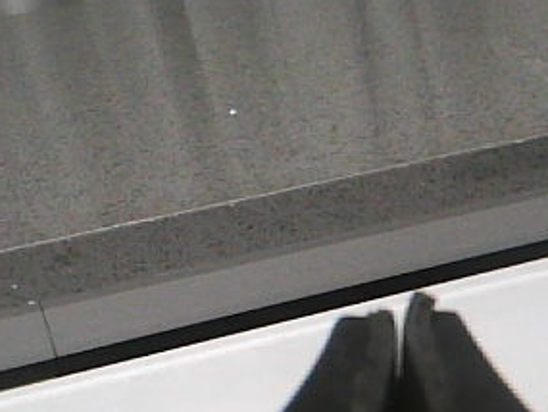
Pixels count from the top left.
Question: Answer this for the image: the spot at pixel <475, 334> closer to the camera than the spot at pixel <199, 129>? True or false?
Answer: True.

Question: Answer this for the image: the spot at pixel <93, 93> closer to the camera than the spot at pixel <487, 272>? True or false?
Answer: False.

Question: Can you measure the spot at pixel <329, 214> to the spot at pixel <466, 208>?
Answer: About 0.095 m.

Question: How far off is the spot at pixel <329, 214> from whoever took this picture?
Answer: About 0.603 m.

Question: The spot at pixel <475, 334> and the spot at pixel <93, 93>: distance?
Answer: About 0.409 m.

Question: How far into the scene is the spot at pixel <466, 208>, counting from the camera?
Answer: About 0.623 m.

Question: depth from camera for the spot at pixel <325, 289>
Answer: About 0.637 m.

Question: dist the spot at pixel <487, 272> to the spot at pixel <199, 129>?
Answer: About 0.235 m.

